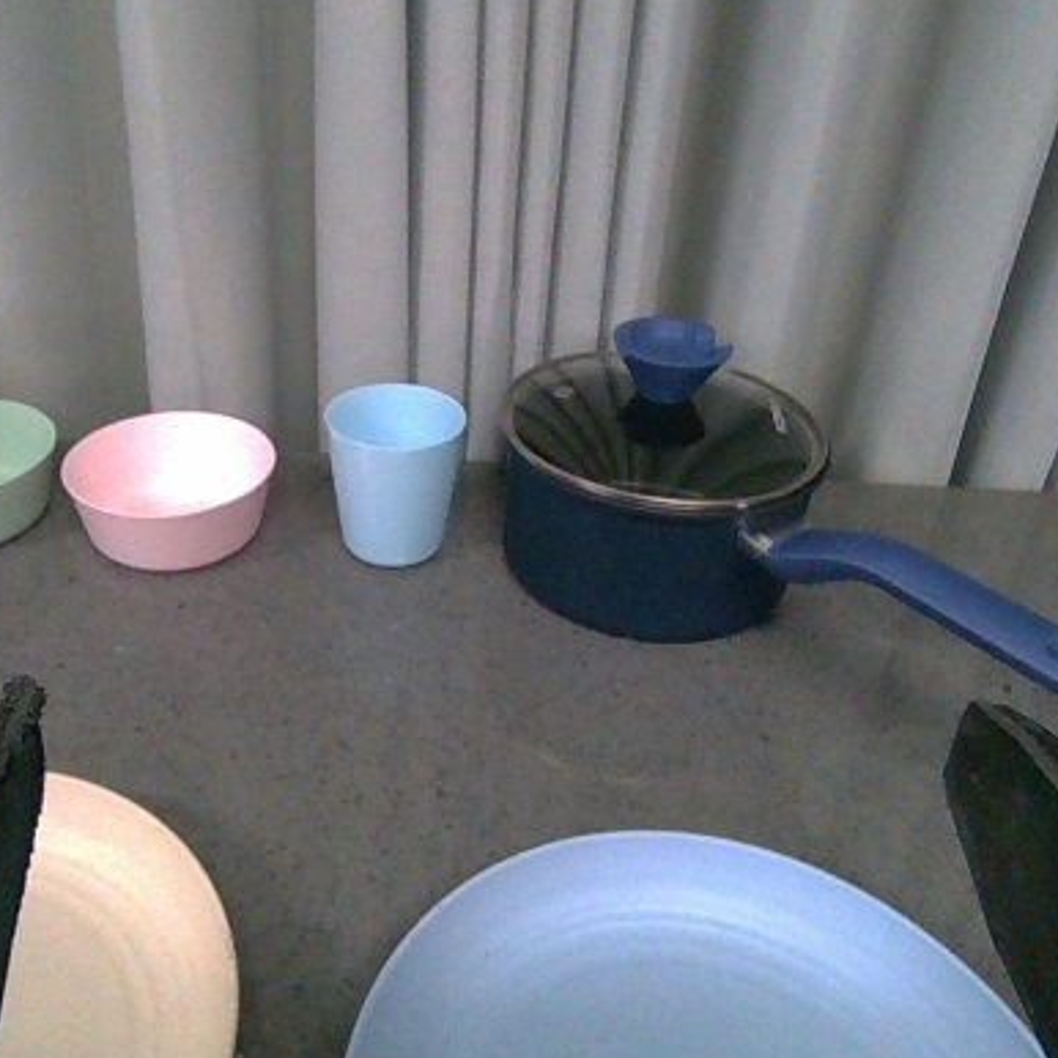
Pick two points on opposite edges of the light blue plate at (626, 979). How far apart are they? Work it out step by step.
Physical span: about 19.4 cm
Edges: (376, 982), (982, 982)
Span in the image = 982 - 376 = 606 px
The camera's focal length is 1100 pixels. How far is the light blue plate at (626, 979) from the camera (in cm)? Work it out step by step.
Depth = focal length * physical span / span in the image = 1100 * 19.4 / 606 = 35.2 cm
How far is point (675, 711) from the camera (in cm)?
50.5
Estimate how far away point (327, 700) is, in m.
0.51
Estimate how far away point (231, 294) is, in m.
0.64
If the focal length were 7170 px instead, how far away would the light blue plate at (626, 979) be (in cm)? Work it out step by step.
Depth = focal length * physical span / span in the image = 7170 * 19.4 / 606 = 229.5 cm
